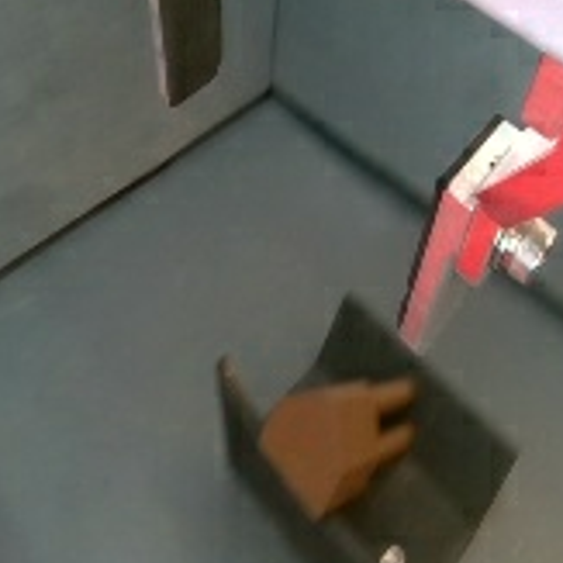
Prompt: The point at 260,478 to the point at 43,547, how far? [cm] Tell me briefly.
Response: 12.7cm or so.

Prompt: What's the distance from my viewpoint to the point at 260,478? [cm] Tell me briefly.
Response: Somewhere near 28.5cm.

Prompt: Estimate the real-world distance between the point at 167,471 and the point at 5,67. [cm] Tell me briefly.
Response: About 26.6cm apart.

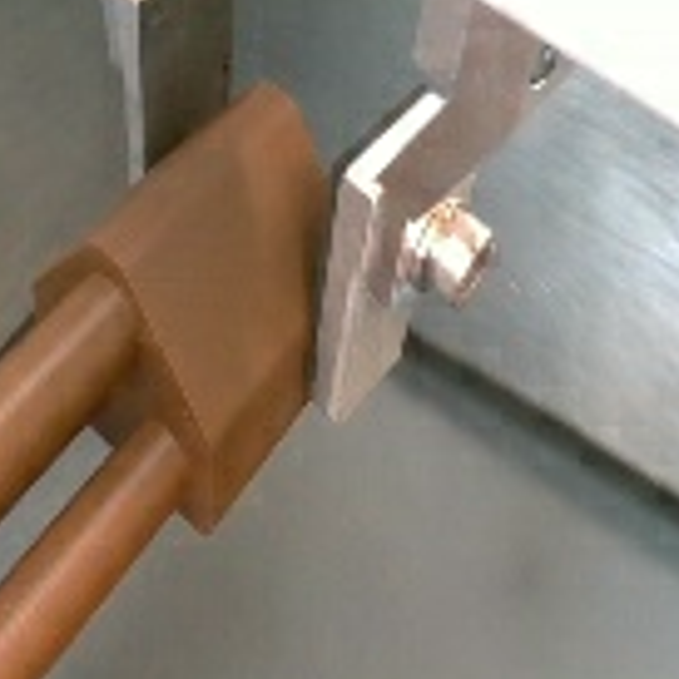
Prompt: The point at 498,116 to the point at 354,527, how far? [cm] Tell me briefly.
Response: 13.4cm or so.

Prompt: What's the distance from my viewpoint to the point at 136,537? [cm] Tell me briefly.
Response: Somewhere near 11.4cm.

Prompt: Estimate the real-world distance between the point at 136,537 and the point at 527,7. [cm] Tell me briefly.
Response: About 7.6cm apart.

